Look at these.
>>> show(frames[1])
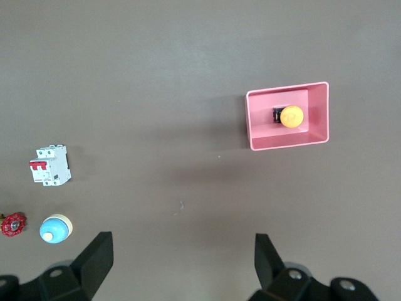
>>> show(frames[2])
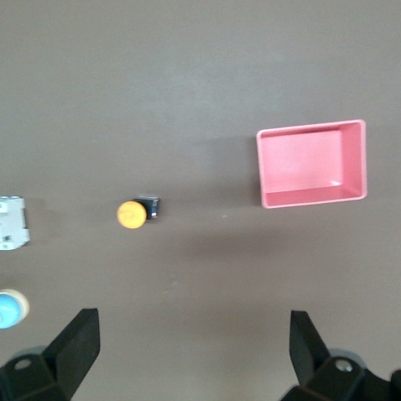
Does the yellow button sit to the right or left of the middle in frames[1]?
Right
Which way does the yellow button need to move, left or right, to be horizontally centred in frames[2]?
Right
